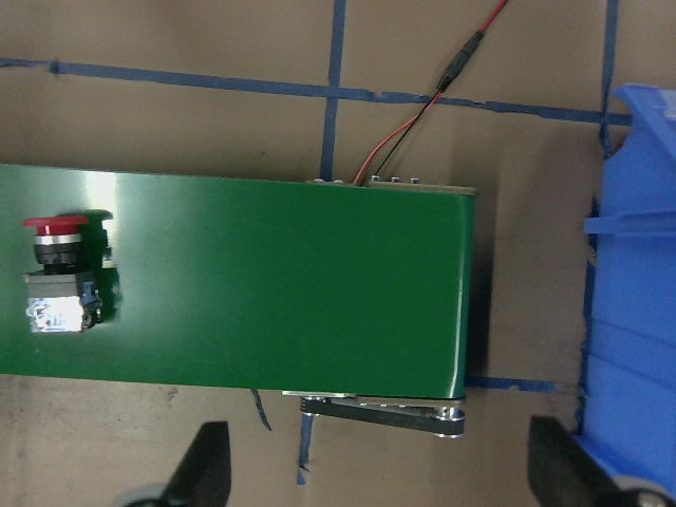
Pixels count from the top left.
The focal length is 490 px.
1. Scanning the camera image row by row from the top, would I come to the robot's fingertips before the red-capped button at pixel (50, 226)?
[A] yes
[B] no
B
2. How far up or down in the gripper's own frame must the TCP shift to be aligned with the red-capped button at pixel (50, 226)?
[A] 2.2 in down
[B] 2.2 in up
B
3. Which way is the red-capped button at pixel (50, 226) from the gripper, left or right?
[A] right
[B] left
B
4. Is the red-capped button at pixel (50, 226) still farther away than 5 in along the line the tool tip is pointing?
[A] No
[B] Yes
B
